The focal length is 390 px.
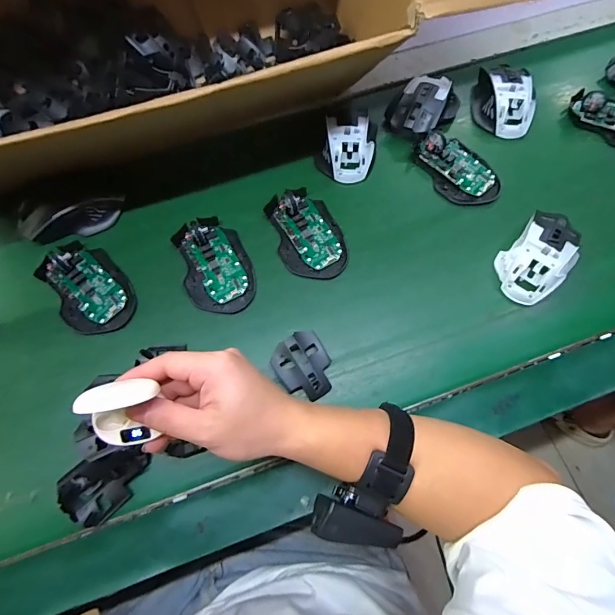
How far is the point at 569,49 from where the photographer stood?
55.1cm

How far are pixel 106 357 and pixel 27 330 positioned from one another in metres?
0.093

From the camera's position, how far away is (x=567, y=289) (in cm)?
41.9

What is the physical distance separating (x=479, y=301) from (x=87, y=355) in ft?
1.382

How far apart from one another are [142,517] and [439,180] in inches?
18.68

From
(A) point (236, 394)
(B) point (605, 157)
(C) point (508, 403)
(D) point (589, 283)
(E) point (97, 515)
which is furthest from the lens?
(B) point (605, 157)

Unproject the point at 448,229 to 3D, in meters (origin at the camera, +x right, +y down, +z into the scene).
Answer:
(0.163, -0.090, 0.453)

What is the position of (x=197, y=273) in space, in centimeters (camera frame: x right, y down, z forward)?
(-12.1, -3.7, 42.8)

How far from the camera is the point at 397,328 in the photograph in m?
0.413

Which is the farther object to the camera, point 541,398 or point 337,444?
point 541,398

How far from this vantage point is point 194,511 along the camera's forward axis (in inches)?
13.95

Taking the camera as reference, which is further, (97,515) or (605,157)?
(605,157)

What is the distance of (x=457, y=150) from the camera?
47.8 centimetres

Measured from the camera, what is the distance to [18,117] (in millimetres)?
430

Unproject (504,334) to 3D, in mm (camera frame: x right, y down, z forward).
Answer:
(207, 28, 411)

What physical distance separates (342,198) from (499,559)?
0.375 metres

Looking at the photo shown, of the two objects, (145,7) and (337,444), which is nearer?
(337,444)

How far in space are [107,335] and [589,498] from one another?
46.71 inches

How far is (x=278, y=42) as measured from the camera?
0.490 metres

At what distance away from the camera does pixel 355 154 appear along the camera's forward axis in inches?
18.55

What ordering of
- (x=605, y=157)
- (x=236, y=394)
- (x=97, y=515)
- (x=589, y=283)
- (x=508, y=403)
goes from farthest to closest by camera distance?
1. (x=605, y=157)
2. (x=589, y=283)
3. (x=508, y=403)
4. (x=97, y=515)
5. (x=236, y=394)

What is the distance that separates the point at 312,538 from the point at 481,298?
0.352m

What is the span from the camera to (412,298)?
42.4 centimetres
